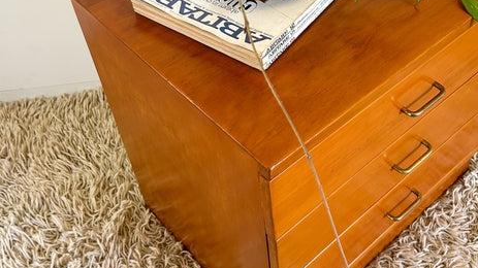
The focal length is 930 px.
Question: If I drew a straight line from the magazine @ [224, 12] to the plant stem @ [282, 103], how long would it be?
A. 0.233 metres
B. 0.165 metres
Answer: B. 0.165 metres

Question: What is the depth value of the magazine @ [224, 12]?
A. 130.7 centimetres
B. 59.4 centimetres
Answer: A. 130.7 centimetres

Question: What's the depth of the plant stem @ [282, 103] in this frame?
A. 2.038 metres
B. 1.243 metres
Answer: B. 1.243 metres

